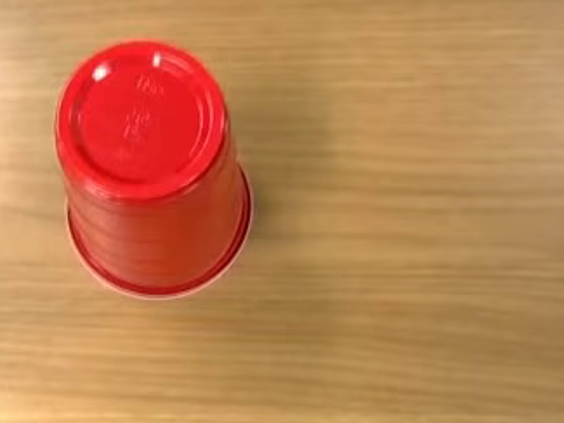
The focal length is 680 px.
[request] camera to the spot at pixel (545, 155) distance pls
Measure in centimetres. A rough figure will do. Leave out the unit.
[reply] 38
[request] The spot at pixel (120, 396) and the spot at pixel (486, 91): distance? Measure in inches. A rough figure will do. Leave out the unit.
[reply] 10
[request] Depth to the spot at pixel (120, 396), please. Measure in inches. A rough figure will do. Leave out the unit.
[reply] 13
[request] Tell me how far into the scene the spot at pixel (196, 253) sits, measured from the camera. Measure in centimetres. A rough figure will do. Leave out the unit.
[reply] 30
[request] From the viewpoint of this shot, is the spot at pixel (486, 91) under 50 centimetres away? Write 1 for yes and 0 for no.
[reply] 1
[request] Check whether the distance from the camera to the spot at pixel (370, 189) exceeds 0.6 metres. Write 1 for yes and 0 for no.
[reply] 0
